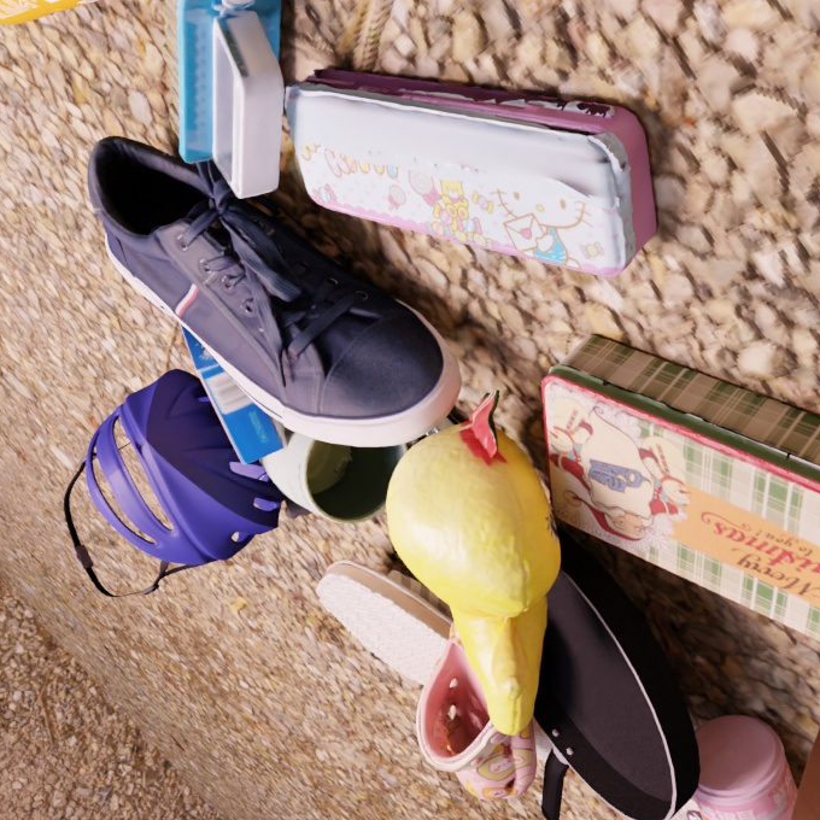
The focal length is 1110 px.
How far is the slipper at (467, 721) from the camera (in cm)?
83.7
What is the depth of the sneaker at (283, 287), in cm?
66.7
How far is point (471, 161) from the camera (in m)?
0.530
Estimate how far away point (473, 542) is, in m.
0.605
